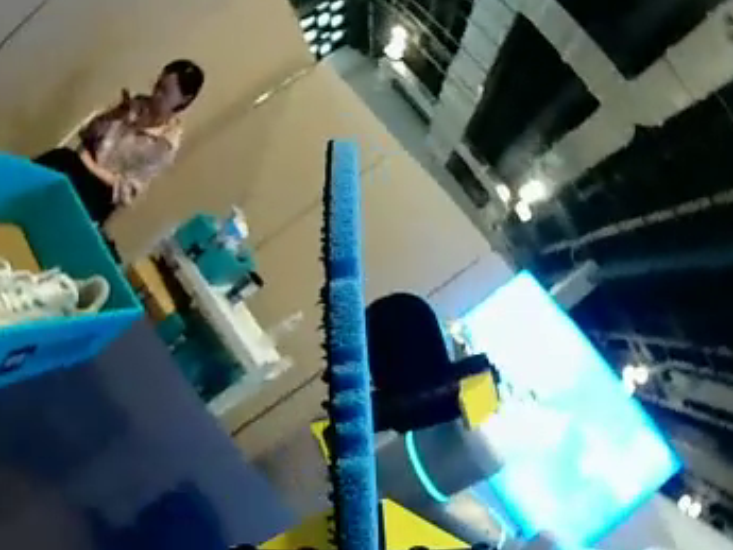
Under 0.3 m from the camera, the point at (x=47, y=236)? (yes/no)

No.

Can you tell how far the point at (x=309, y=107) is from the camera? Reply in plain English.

Roughly 2.63 m from the viewpoint.

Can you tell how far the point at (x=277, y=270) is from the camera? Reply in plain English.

I'd say 2.41 m.

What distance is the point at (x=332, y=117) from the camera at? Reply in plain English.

It's about 2.61 m away.

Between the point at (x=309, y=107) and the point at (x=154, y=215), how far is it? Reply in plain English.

They're about 1.17 m apart.

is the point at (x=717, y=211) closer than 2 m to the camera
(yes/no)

No.

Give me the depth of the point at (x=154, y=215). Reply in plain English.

It's about 2.58 m away.

